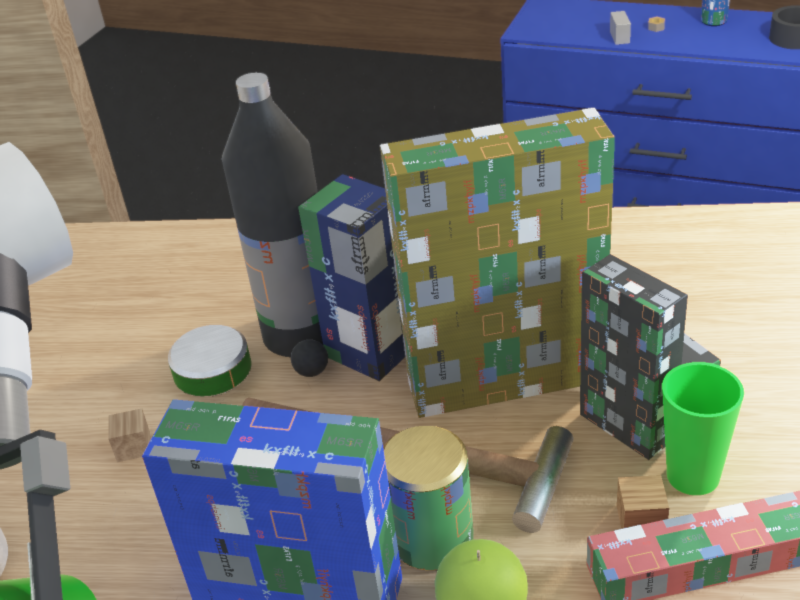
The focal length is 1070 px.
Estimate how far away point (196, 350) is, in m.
1.14
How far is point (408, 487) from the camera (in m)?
0.86
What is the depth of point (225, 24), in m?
4.03
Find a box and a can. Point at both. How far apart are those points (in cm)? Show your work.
Box: pixel (275, 503), depth ≈ 79.8 cm
Can: pixel (428, 494), depth ≈ 86.5 cm
Offset in the image plane ≈ 11.6 cm
Depth offset = 86.5 - 79.8 = 6.7 cm
Straight-line distance = sqrt(offset in the image plane^2 + depth offset^2) = sqrt(11.6^2 + 6.7^2) = 13.4 cm
